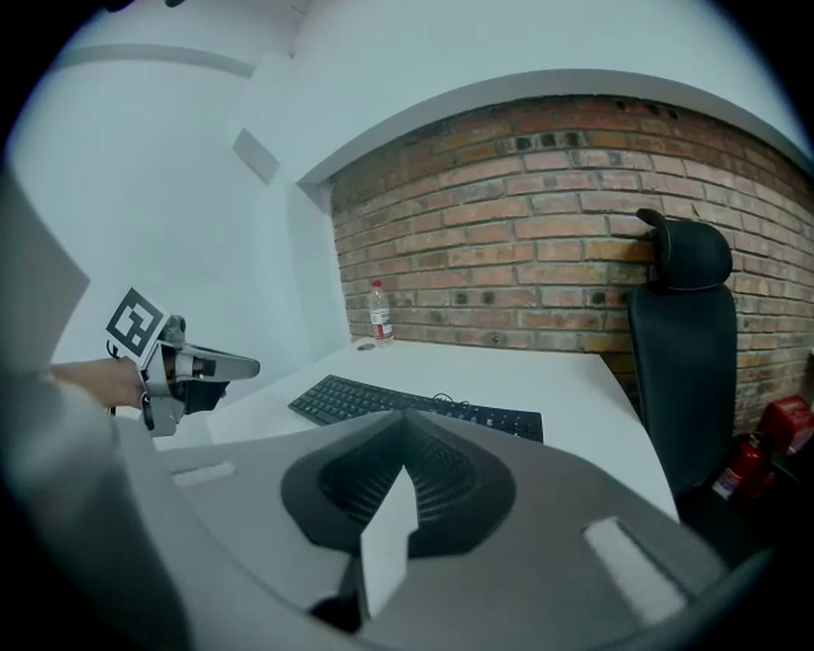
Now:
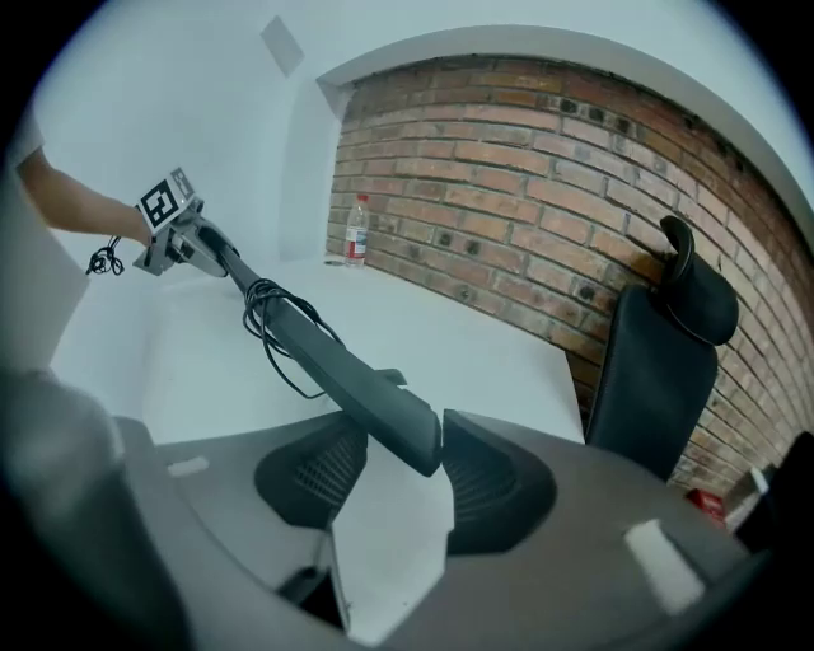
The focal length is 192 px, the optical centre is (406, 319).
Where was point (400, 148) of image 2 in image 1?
[393, 230]
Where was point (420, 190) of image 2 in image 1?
[424, 262]
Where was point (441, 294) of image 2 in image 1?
[474, 345]
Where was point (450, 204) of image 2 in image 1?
[455, 267]
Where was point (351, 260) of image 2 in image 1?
[382, 340]
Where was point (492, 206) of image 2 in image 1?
[492, 257]
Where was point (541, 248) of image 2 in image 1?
[546, 278]
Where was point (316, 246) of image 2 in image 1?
[341, 334]
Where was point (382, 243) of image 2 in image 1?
[404, 317]
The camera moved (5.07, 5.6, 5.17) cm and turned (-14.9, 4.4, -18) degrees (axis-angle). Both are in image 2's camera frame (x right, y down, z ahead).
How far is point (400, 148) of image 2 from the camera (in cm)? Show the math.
Same point in image 1: (393, 230)
Lens distortion: too large to triangulate
Depth by eye ~ 45.4 cm
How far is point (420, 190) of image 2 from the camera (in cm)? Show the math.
Same point in image 1: (424, 262)
Lens distortion: too large to triangulate
Depth by eye ~ 46.8 cm
